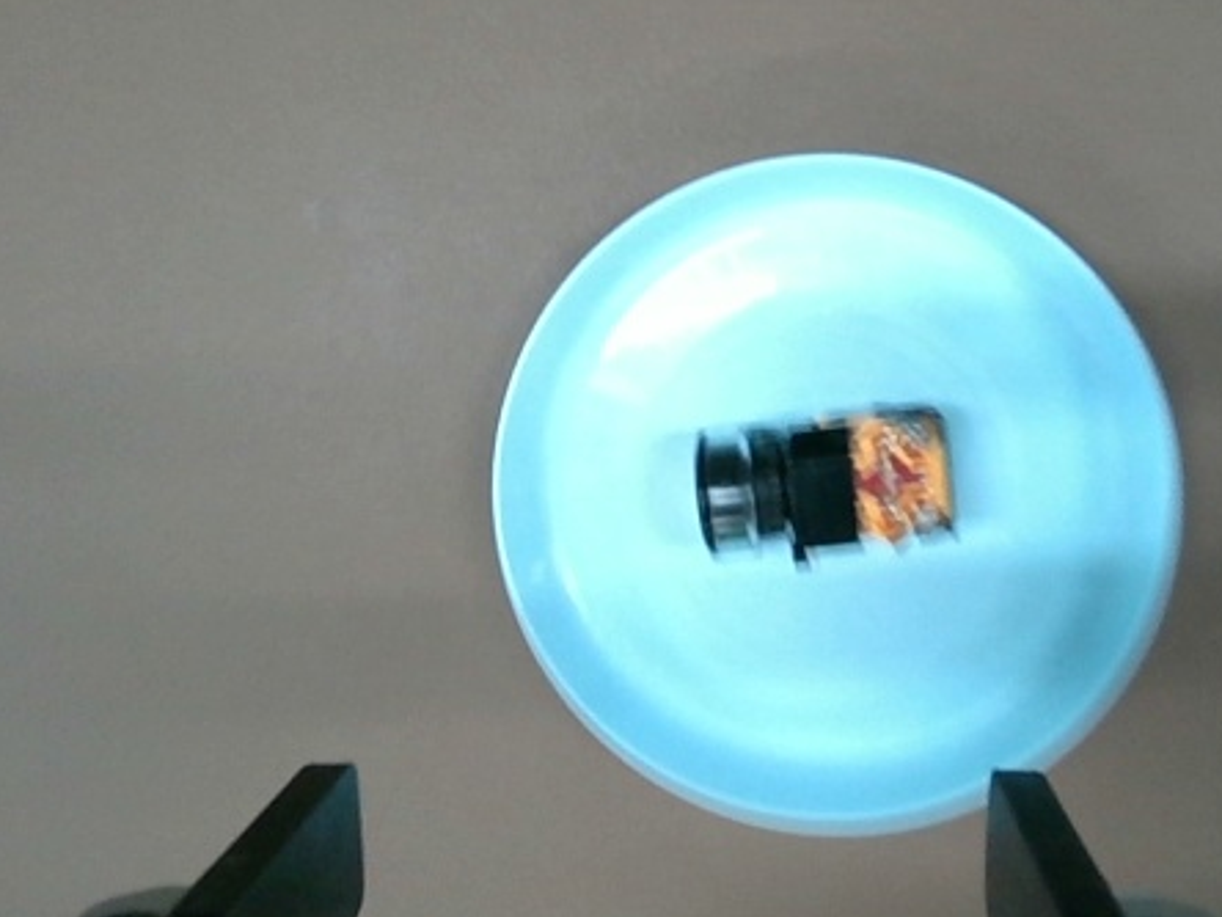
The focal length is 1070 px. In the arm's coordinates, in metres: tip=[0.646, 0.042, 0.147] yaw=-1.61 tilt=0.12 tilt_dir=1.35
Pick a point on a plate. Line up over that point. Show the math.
Plate: pixel (846, 689)
Where the gripper would land: (764, 604)
Offset right in the picture ≈ 0.024 m
Offset up in the picture ≈ -0.025 m
Picture right, in the arm's axes = (cos(yaw), sin(yaw)) = (cos(-1.61), sin(-1.61)) = (-0.039, -0.999)
Picture up, in the arm's axes = (-sin(yaw), cos(yaw)) = (0.999, -0.039)
Move = offset right × picture right + offset up × picture up = 0.024 × (-0.039, -0.999) + (-0.025) × (0.999, -0.039) = (-0.026, -0.023) m
New position = tip + move = (0.646, 0.042) + (-0.026, -0.023) = (0.620, 0.019) m
Distance to move = √((-0.026)² + (-0.023)²) = 0.035 m
Already lined up (within 0.02 m)? 0.035 ≥ 0.02, so no
